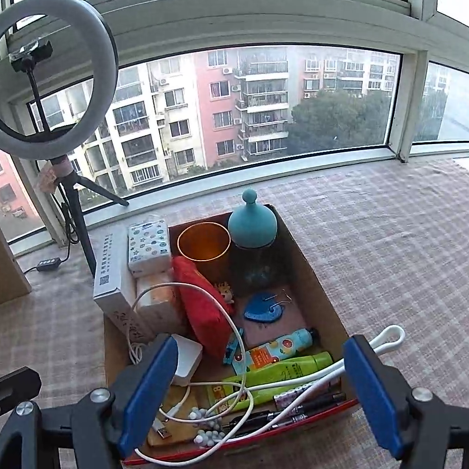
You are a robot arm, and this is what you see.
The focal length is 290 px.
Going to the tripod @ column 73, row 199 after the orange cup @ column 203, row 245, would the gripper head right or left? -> left
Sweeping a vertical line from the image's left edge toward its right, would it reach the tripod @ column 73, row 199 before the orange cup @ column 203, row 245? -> yes
